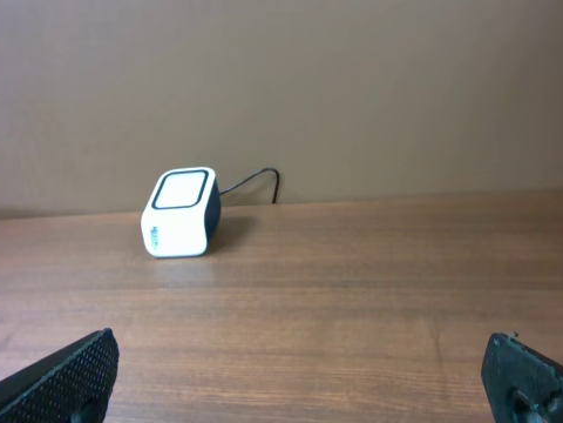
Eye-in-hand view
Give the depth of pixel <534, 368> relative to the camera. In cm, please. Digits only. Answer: 7.2
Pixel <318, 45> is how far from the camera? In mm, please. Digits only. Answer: 527
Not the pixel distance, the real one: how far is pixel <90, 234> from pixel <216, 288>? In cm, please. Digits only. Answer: 30.4
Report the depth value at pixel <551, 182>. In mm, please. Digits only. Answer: 558
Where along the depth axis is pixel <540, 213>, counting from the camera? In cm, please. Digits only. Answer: 49.5
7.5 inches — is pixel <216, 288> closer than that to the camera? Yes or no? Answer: no
